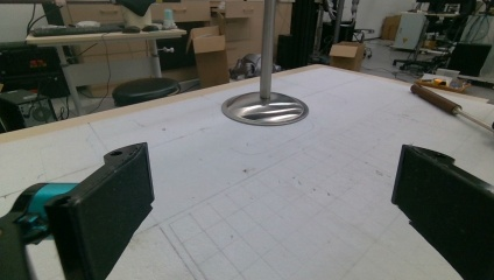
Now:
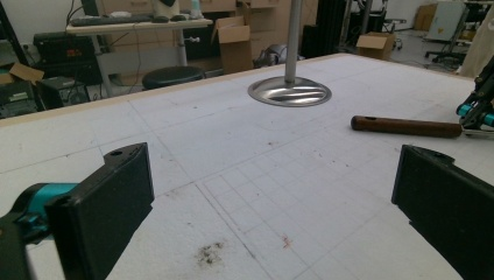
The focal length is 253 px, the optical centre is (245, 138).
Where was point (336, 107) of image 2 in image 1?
[313, 125]
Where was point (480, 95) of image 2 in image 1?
moved
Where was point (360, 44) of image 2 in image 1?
[333, 54]
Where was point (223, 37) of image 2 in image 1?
[198, 47]
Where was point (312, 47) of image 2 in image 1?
[287, 56]
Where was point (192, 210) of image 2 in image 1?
[155, 264]
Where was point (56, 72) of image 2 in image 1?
[17, 85]
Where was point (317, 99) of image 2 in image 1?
[294, 116]
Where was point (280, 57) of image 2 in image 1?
[256, 67]
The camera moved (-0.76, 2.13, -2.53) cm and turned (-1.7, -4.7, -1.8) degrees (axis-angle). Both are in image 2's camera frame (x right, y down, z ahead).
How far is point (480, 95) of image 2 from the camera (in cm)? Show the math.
Match in image 1: it moved, so can't triangulate
Depth by eye: about 31.4 cm
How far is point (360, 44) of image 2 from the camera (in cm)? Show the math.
Match in image 1: (333, 54)
Lens distortion: small
With the camera's turn undone = (333, 54) rotated by (1.7, 4.7, 1.8) degrees = (361, 46)
Parallax in y = 46 - 44 = 2 px, too small to triangulate
Depth by eye: about 229.6 cm
